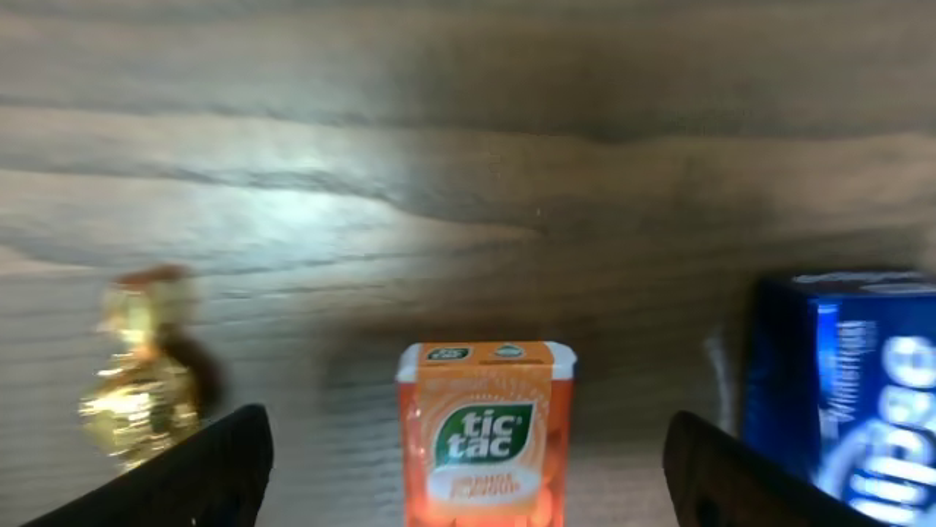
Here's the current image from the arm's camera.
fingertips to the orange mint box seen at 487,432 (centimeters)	0.6
